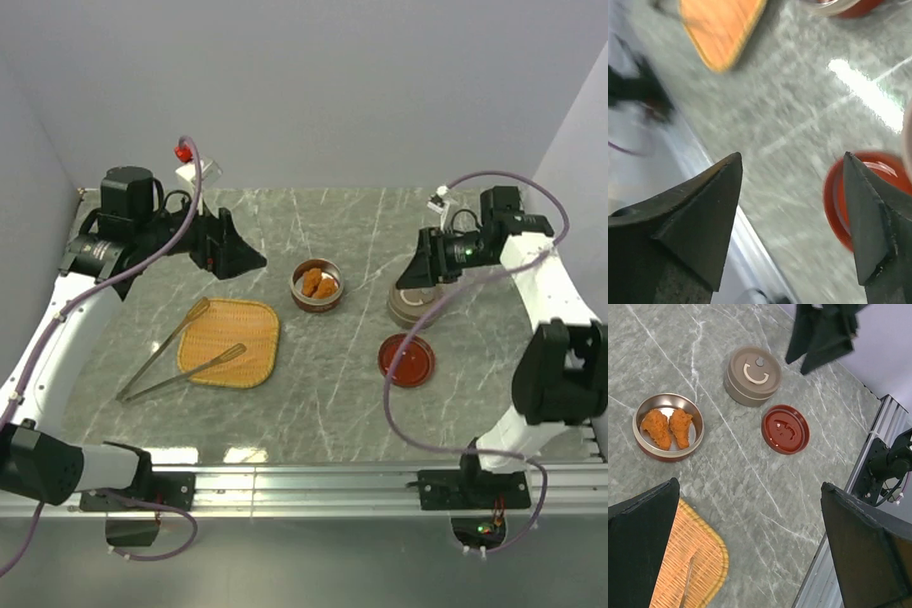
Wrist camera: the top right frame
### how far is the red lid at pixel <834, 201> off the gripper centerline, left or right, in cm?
4.3 cm right

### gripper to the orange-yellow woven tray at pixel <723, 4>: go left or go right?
Left

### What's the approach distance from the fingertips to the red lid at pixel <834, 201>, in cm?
Approx. 6.5 cm

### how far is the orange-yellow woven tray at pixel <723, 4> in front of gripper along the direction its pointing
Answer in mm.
Approx. 346 mm

